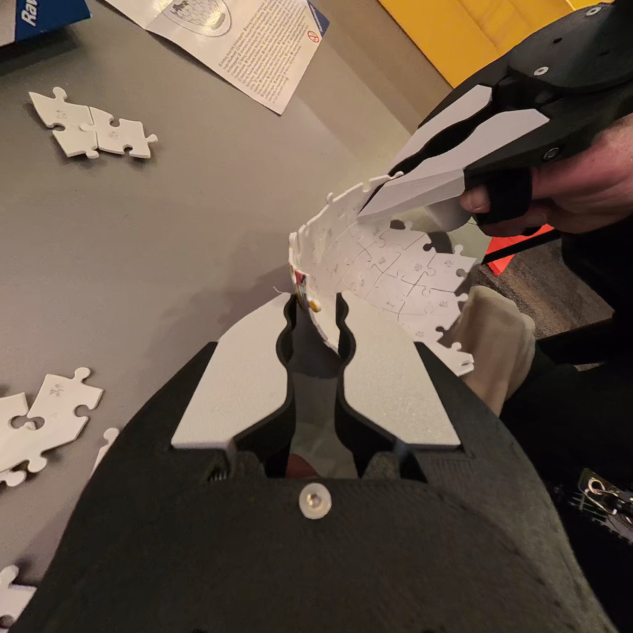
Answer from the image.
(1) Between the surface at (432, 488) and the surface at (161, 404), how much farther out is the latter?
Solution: About 21 mm.
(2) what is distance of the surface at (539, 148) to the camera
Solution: About 125 mm.
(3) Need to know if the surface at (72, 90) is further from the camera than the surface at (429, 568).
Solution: Yes.
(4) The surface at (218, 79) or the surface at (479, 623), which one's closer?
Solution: The surface at (479, 623).
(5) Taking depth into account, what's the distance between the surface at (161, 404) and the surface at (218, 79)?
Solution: About 242 mm.
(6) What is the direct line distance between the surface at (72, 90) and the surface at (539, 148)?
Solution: About 259 mm.
